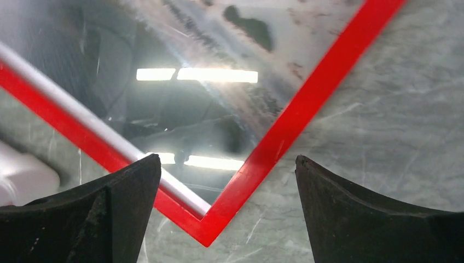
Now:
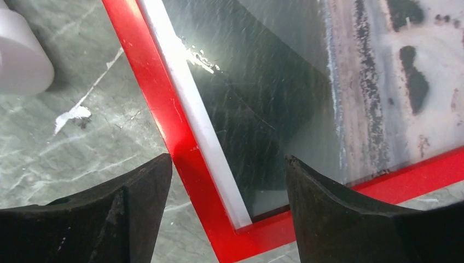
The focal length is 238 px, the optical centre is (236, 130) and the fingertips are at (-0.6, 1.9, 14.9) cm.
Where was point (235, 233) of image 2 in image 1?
[199, 220]
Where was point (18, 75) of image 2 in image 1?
[33, 189]
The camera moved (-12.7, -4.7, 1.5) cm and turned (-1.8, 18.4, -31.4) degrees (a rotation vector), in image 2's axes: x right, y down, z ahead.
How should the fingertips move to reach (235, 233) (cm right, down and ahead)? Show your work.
In image 1: (199, 220)
Lens distortion: small
Without the rotation = (199, 220) rotated by (1.8, -18.4, 31.4) degrees = (71, 165)
Disparity in x = 71 − 235 = -164 px
Pixels from centre = 71 − 236 = -165 px
Depth = (focal length × move right − pixels from centre × move ahead) / disparity = (238 × (-12.7) − (-165) × 1.5) / (-164) = (-3022.6 − (-247.5)) / (-164) = -2775.1 / (-164) = 16.9 cm
Right of the camera = (x − centre x) × depth / focal length = (235 − 236) × 16.9 / 238 = -0.1 cm
Down from the camera = (y − centre y) × depth / focal length = (233 − 130) × 16.9 / 238 = 7.3 cm
From the fingertips = (right, down, depth) − fingertips = (-0.1, 7.3, 16.9) − (-0.6, 1.9, 14.9) = (0.5, 5.4, 2.0) cm
Between the fingers? no
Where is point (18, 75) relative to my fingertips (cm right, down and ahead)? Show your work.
In image 1: (33, 189)
Lens distortion: small
Without the rotation = (33, 189) rotated by (1.8, -18.4, 31.4) degrees = (-155, 12)
Disparity in x = -155 − 18 = -173 px
Pixels from centre = -155 − 236 = -391 px
Depth = (focal length × move right − pixels from centre × move ahead) / disparity = (238 × (-12.7) − (-391) × 1.5) / (-173) = (-3022.6 − (-586.5)) / (-173) = -2436.1 / (-173) = 14.1 cm
Right of the camera ≈ -13.1 cm
Down from the camera ≈ -3.2 cm
From the fingertips = (right, down, depth) − fingertips = (-13.1, -3.2, 14.1) − (-0.6, 1.9, 14.9) = (-12.5, -5.1, -0.8) cm
Between the fingers? no
